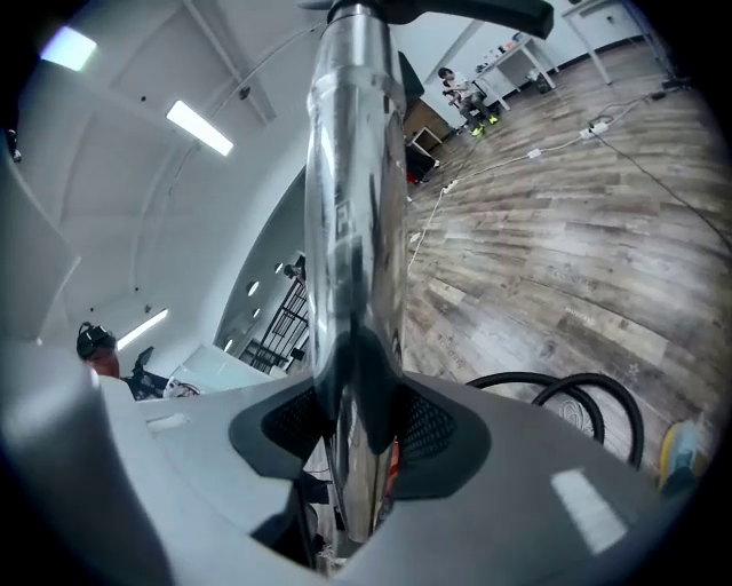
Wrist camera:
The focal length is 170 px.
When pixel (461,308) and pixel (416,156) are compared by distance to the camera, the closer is pixel (461,308).
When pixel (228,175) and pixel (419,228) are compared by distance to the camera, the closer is pixel (419,228).
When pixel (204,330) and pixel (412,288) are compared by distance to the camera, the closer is pixel (412,288).
